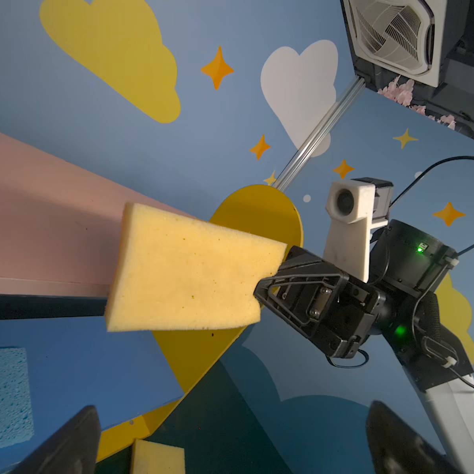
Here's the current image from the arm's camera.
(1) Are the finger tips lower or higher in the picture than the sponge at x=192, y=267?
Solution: Lower.
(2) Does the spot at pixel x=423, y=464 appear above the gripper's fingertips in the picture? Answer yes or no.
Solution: No.
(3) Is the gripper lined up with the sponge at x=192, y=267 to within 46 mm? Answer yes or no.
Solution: Yes.
